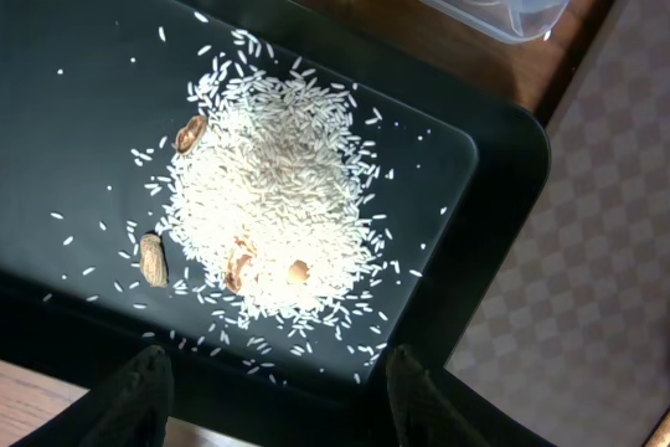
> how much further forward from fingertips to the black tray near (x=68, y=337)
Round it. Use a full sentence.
Measured along the approach axis, the fingertips are short of the black tray near (x=68, y=337) by 9 centimetres.
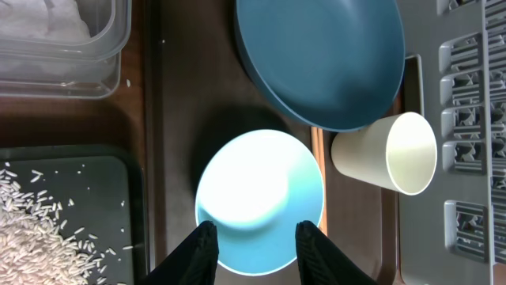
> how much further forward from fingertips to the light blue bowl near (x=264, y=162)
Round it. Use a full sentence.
Measured along the approach axis, the fingertips are short of the light blue bowl near (x=264, y=162) by 15 centimetres.
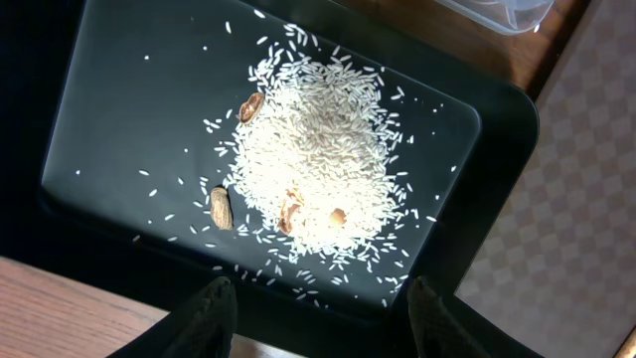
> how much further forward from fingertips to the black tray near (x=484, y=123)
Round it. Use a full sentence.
Measured along the approach axis, the fingertips are short of the black tray near (x=484, y=123) by 13 centimetres.
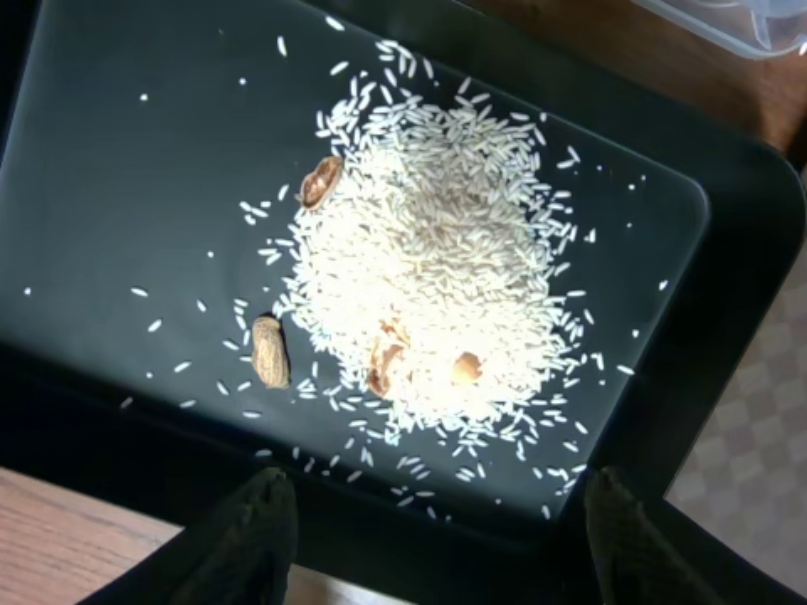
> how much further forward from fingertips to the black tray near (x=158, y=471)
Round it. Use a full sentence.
Measured along the approach axis, the fingertips are short of the black tray near (x=158, y=471) by 8 centimetres.
